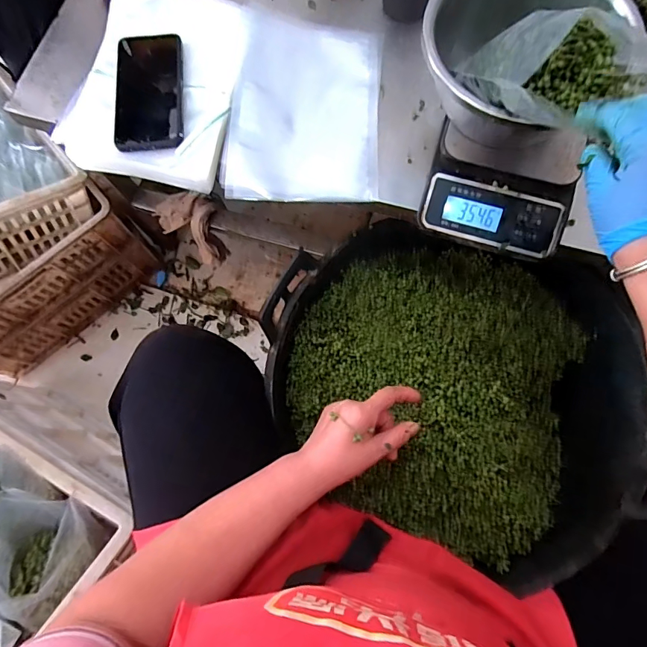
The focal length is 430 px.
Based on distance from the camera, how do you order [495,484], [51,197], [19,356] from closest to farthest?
[495,484], [51,197], [19,356]

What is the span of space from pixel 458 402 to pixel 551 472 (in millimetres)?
175

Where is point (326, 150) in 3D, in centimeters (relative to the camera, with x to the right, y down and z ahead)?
(0.4, -20.9, 52.2)

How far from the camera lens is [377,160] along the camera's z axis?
20.04 inches

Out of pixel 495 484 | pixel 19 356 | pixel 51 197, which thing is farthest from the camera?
pixel 19 356

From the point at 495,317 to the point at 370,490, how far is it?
28.5 cm

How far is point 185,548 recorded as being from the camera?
1.128ft

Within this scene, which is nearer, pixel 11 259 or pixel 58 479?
pixel 58 479

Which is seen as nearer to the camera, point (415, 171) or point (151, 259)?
point (415, 171)

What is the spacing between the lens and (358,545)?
1.475 feet

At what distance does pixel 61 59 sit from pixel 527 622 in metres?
0.855

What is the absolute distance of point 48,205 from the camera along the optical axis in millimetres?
725

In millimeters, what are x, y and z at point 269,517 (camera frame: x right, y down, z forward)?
(-47, 169, 374)

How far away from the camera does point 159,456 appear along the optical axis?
0.467 metres

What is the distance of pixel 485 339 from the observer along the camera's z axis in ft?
1.903

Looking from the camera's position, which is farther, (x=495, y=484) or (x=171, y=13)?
(x=171, y=13)

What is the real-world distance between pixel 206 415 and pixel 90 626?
23.1 centimetres

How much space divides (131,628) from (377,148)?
0.514 m

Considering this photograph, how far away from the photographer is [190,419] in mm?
490

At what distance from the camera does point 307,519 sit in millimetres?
434

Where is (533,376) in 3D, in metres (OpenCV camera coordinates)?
(0.300, 0.076, 0.610)

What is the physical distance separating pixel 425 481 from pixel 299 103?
0.483 metres

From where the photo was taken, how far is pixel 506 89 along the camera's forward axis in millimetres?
356
